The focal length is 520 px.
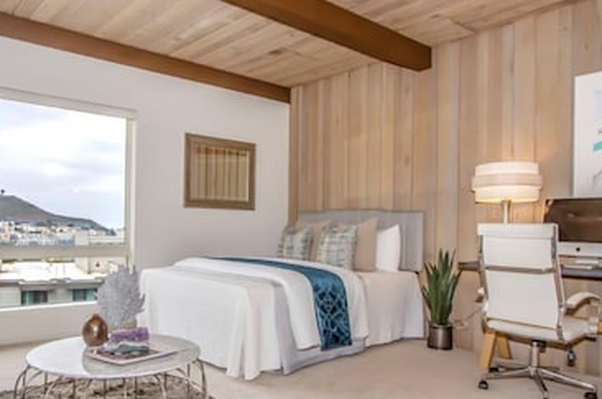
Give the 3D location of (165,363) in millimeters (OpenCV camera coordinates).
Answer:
(-518, 626, 1886)

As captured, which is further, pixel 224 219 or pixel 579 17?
pixel 224 219

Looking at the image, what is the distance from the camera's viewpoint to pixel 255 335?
3184 millimetres

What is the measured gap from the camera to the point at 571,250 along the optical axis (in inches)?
142

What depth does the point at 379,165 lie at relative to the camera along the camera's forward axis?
5.12 m

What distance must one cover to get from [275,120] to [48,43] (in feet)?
8.47

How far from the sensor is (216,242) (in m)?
5.45

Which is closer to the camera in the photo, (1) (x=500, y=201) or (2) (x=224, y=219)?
(1) (x=500, y=201)

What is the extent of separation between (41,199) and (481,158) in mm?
3687

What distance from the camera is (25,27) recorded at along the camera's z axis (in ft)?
13.5

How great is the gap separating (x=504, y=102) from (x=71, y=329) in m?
4.03

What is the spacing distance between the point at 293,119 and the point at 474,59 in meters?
2.21

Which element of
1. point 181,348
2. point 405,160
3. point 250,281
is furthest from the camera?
point 405,160

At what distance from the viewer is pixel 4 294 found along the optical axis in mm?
3992

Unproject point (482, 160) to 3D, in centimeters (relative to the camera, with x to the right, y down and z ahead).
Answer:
(144, -30, 437)

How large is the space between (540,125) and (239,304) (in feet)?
8.47

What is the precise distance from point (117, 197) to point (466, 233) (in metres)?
3.13

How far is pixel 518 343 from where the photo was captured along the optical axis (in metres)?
4.03

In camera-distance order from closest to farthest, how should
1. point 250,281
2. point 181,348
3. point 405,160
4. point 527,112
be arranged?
point 181,348 < point 250,281 < point 527,112 < point 405,160

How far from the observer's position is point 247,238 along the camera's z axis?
5.77m

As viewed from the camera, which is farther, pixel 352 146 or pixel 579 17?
pixel 352 146

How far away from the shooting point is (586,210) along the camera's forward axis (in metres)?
3.58

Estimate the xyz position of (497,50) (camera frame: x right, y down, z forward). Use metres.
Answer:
(1.52, -1.16, 4.36)
